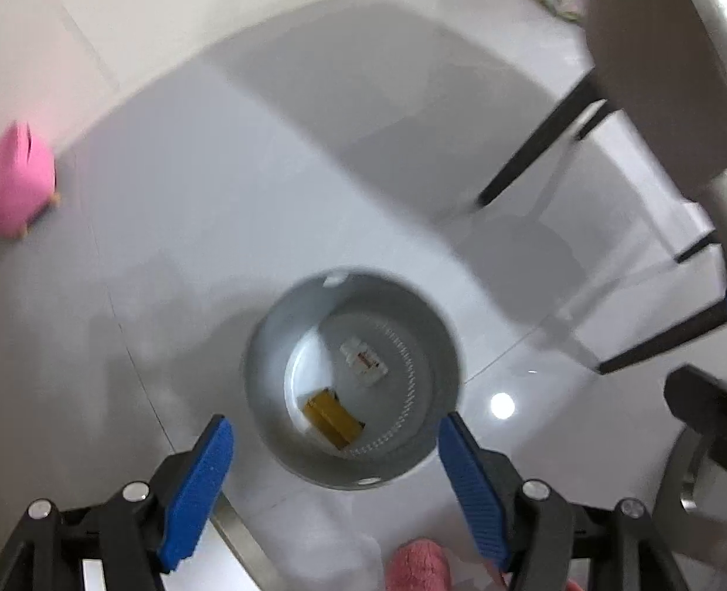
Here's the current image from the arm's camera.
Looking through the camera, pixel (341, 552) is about 49.0 centimeters away.
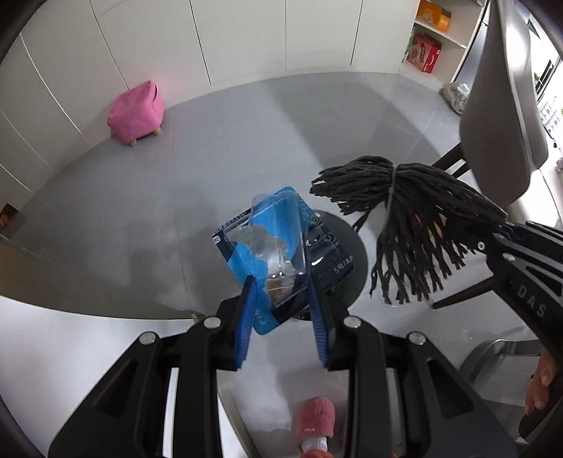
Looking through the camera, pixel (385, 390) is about 4.2 centimeters away.
